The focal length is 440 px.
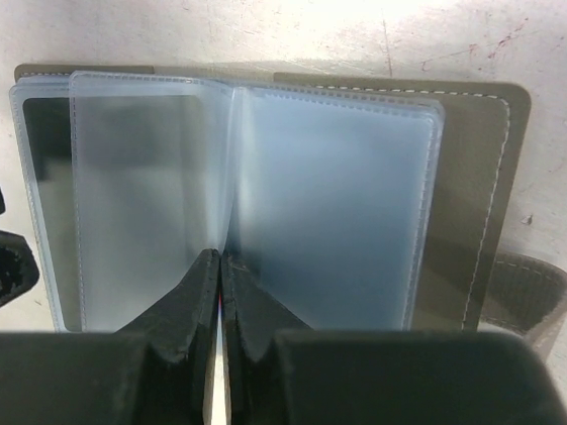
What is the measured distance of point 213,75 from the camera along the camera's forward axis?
0.130 metres

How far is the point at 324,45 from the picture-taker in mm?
118

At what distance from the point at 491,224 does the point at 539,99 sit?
3.2 centimetres

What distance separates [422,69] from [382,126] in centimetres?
2.0

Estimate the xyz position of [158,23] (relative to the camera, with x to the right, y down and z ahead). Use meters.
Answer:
(-0.039, -0.058, 0.130)

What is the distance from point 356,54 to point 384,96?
13 mm

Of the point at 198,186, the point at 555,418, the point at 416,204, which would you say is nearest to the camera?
the point at 555,418

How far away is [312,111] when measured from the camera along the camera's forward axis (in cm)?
11.2

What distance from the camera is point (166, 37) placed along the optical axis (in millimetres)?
131

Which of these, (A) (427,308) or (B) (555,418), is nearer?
(B) (555,418)

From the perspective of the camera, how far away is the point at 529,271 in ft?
0.399

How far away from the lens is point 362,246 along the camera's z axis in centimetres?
11.7

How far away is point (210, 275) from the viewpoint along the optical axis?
11.4cm

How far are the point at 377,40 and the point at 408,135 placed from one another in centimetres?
2.7

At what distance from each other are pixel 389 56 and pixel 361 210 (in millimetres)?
40

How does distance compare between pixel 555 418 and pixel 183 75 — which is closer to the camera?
pixel 555 418

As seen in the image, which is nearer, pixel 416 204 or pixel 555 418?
pixel 555 418

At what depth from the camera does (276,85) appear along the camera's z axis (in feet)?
0.403

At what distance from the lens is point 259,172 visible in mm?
122

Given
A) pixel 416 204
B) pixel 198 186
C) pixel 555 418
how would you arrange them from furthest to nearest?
1. pixel 198 186
2. pixel 416 204
3. pixel 555 418

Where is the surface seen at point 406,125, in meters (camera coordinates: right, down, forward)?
(0.028, -0.020, 0.106)

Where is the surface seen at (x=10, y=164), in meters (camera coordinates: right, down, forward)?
(-0.117, -0.021, 0.174)

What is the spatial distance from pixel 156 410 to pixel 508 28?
0.354 ft
